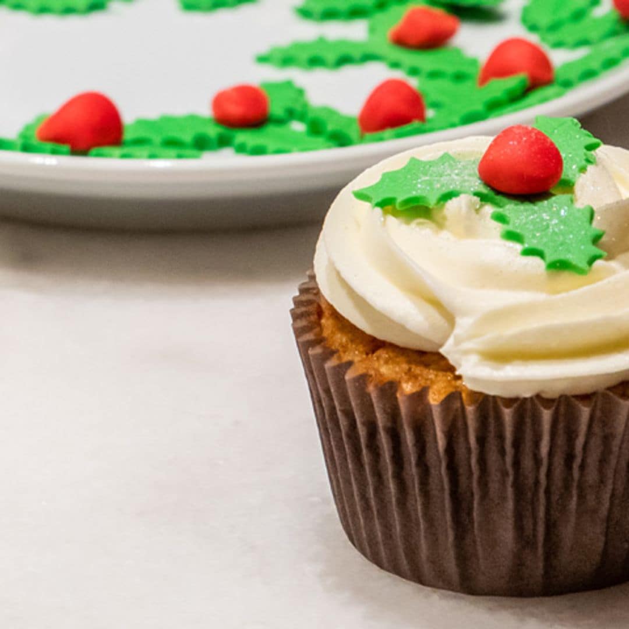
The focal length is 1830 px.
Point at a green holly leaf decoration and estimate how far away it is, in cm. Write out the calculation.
Pixel: (427, 184)
Edge pixels: (353, 193), (504, 197)
Size in pixels = sqrt((504 - 353)**2 + (197 - 193)**2) = 151 px
Actual size ~ 2.2 cm
Depth = focal length * actual size / size in pixels = 1830 * 2.2 / 151 = 26.7 cm
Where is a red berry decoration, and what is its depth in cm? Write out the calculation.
Pixel: (84, 123)
Edge pixels: (37, 130), (120, 118)
Size in pixels = sqrt((120 - 37)**2 + (130 - 118)**2) = 84 px
Actual size ~ 1.7 cm
Depth = focal length * actual size / size in pixels = 1830 * 1.7 / 84 = 37.0 cm
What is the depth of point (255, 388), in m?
0.308
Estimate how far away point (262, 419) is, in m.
0.300
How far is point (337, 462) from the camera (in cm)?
27.2
